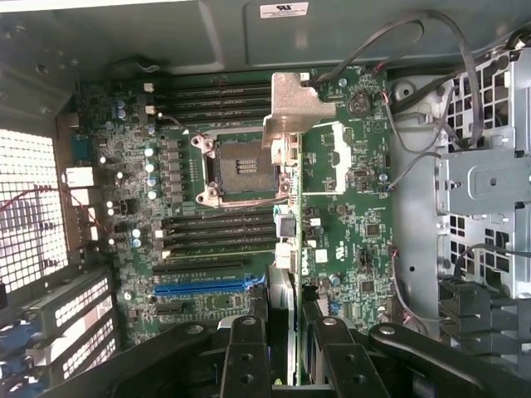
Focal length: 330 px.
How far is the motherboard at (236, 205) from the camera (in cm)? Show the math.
True span: about 27.7 cm
Edge pixels: (105, 213), (388, 196)
Apparent span = sqrt((388 - 105)^2 + (213 - 196)^2) = 284 px
Depth = focal length * true span / apparent span = 330 * 27.7 / 284 = 32.2 cm
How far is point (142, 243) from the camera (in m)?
0.33
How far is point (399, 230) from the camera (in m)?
0.35
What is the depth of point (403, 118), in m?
0.34
